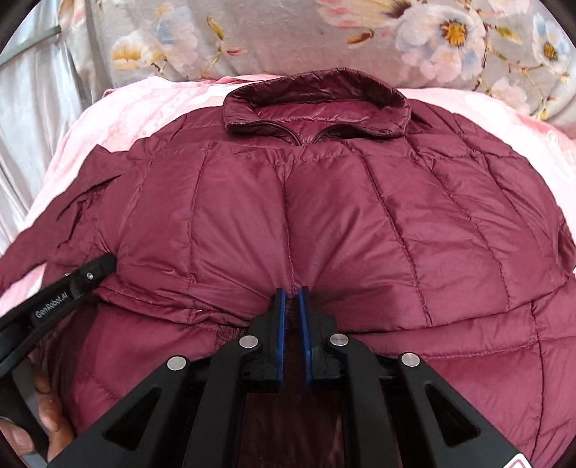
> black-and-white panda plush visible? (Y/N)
N
> Tell me the distance between the camera and the spot at (413, 266).
~4.2 in
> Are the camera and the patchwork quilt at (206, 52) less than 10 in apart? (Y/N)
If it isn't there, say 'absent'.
absent
> Find the jacket. Give the pixel, then the depth in inches. If it isn't there, say 'absent'.
(362, 220), 5.1 in
